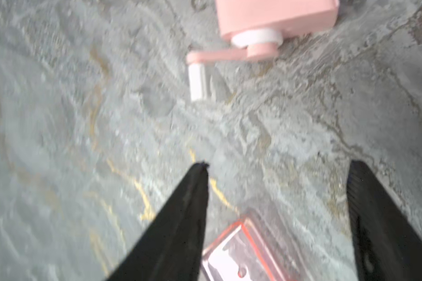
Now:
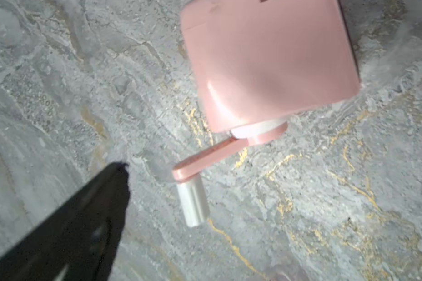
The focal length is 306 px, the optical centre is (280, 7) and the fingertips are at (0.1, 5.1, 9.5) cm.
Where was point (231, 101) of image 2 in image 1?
[241, 8]
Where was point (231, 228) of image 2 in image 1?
[211, 162]
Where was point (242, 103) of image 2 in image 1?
[249, 10]
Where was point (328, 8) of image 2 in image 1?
out of view
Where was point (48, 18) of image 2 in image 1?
out of view
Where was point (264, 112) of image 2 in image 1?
[264, 18]
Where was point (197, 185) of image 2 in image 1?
[205, 68]
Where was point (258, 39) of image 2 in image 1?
out of view
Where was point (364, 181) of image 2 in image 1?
[334, 119]
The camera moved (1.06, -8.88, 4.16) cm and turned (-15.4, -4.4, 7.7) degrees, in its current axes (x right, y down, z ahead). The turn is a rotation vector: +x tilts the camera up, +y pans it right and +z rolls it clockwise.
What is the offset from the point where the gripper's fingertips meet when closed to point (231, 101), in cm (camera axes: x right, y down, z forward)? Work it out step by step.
Match in image 1: (241, 8)
Lens distortion: small
Without the rotation = (241, 8) rotated by (15.4, 4.4, -7.7) degrees = (259, -72)
Shift in y = -72 − 101 = -173 px
Pixels from centre = -72 − 7 = -79 px
Depth = (focal length × move down − pixels from centre × move ahead) / shift = (306 × (-8.88) − (-79) × 4.16) / (-173) = (-2717.28 − (-328.64)) / (-173) = -2388.64 / (-173) = 13.8 cm
Right of the camera ≈ -2.2 cm
Down from the camera ≈ 4.0 cm
Offset = (right, down, depth) − fingertips = (-2.2, 4.0, 13.8) − (0.1, 5.1, 9.5) = (-2.3, -1.1, 4.3) cm
Between the fingers? no
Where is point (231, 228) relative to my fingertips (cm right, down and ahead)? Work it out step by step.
Match in image 1: (211, 162)
Lens distortion: small
Without the rotation = (211, 162) rotated by (15.4, 4.4, -7.7) degrees = (254, 73)
Shift in y = 73 − 228 = -155 px
Pixels from centre = 73 − 7 = 66 px
Depth = (focal length × move down − pixels from centre × move ahead) / shift = (306 × (-8.88) − 66 × 4.16) / (-155) = (-2717.28 − 274.56) / (-155) = -2991.84 / (-155) = 19.3 cm
Right of the camera ≈ -3.1 cm
Down from the camera ≈ 13.0 cm
Offset = (right, down, depth) − fingertips = (-3.1, 13.0, 19.3) − (0.1, 5.1, 9.5) = (-3.2, 7.9, 9.8) cm
Between the fingers? no
